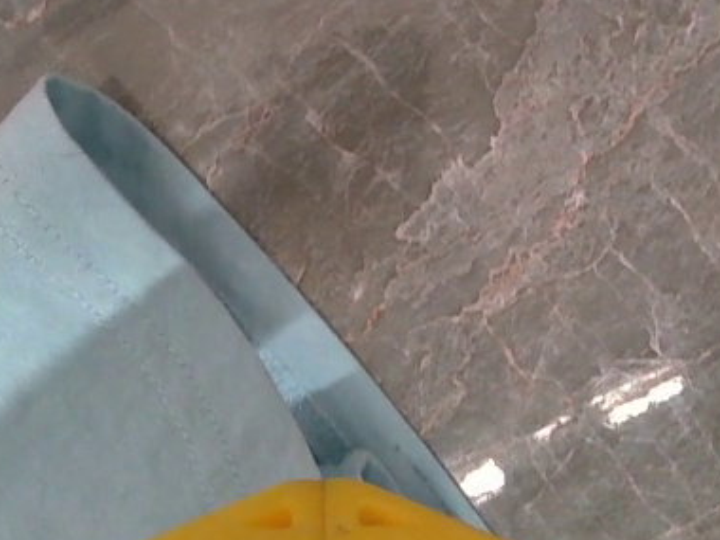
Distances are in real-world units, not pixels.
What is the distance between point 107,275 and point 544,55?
0.091 m

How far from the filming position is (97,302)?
12.9 centimetres

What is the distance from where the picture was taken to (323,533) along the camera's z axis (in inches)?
3.01

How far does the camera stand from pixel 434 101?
144 mm

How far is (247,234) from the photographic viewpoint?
5.92 inches

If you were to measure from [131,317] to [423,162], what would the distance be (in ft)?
0.207

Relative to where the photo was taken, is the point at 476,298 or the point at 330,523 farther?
the point at 476,298

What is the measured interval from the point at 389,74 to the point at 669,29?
0.178 ft

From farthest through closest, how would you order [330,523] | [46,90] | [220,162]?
[220,162]
[46,90]
[330,523]

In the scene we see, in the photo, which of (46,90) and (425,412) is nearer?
(46,90)

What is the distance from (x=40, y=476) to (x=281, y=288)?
2.35 inches

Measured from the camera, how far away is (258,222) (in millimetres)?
150

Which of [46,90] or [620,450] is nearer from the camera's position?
[46,90]

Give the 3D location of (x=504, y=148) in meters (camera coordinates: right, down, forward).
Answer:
(0.028, -0.024, 0.147)

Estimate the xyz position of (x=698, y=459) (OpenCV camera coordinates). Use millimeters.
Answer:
(72, 41, 163)

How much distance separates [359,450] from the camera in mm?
160

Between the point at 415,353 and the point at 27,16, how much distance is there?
103 millimetres

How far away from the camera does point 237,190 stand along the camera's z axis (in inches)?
5.84

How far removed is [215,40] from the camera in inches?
5.55

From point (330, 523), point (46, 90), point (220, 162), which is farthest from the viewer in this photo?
point (220, 162)

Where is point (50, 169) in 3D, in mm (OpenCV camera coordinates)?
(-52, -17, 122)

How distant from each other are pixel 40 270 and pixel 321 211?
2.13 inches

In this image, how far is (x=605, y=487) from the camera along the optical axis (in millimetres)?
165
